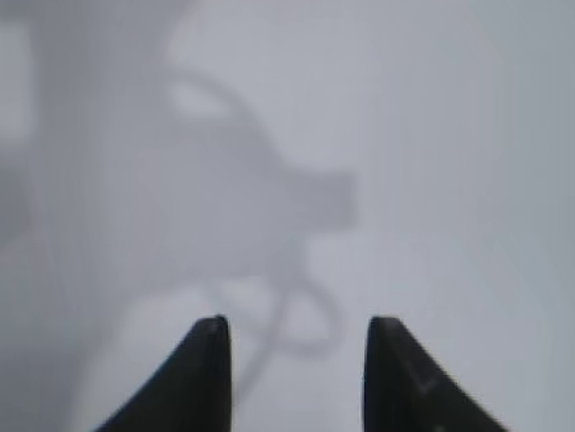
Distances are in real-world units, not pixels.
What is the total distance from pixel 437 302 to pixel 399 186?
0.045 metres

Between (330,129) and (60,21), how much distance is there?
110mm

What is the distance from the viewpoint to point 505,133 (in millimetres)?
244

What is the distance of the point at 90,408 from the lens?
0.234 metres

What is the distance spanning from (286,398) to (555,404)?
96 millimetres

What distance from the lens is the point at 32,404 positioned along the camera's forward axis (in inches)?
9.21

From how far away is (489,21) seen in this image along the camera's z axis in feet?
0.811

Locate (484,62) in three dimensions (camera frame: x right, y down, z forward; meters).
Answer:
(0.074, -0.058, 0.246)

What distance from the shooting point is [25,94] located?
24.2 centimetres

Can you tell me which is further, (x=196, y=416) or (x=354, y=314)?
(x=354, y=314)

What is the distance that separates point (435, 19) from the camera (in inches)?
9.72

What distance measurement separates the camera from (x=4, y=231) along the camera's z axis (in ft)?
0.783

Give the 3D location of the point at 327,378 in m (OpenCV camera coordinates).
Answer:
(0.014, 0.058, 0.237)

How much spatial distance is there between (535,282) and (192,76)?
14.8 cm

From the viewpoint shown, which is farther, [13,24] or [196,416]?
[13,24]

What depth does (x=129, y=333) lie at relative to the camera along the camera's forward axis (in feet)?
0.776

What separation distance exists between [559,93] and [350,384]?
13.3cm

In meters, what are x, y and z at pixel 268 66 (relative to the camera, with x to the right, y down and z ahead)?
(-0.007, -0.056, 0.245)

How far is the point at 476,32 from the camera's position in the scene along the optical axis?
24.7cm

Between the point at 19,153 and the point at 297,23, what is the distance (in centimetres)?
11.5

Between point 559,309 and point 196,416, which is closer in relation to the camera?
point 196,416
